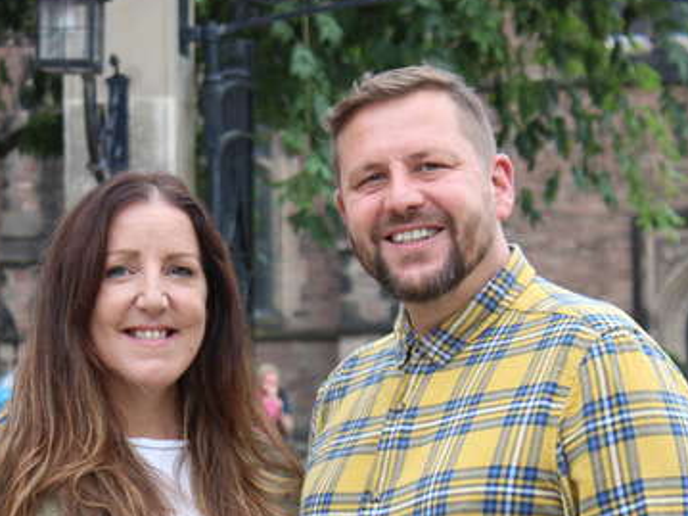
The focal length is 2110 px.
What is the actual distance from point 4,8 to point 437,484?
9315 millimetres

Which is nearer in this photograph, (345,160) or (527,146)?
(345,160)

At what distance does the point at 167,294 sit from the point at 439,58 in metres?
8.56

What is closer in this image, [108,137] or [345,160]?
[345,160]

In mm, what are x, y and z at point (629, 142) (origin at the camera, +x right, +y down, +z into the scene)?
(1925, -775, 14319)

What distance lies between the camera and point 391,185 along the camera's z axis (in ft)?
9.82

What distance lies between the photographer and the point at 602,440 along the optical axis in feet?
9.02

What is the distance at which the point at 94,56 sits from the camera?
8.52 m

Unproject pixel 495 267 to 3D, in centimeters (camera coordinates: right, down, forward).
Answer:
(22, 1, 307)

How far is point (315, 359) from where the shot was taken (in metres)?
26.9

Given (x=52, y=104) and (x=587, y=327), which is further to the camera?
(x=52, y=104)

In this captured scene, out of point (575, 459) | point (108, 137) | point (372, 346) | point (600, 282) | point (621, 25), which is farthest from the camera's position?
point (600, 282)

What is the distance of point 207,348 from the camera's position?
3.41m

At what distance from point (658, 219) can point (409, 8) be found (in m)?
3.61

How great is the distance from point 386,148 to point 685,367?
20902 millimetres

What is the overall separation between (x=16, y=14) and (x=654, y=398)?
9509 millimetres

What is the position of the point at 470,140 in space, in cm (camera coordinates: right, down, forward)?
(18, -17, 301)

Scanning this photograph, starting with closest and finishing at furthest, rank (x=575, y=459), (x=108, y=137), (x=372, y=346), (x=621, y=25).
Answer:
(x=575, y=459) < (x=372, y=346) < (x=108, y=137) < (x=621, y=25)

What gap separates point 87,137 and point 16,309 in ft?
64.4

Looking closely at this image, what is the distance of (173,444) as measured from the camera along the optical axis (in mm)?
3298

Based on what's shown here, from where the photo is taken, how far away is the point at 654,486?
107 inches

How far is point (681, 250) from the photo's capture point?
79.2ft

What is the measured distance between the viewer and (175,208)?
326cm
